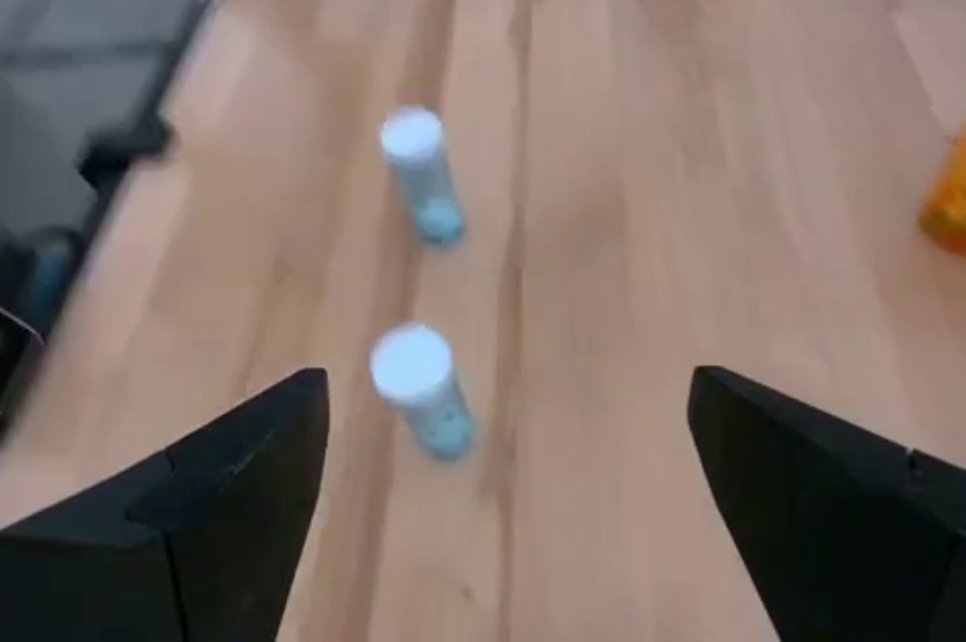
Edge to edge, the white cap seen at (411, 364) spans 26mm.
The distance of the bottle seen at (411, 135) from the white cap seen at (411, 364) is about 104mm.
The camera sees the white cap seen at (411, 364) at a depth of 209mm.
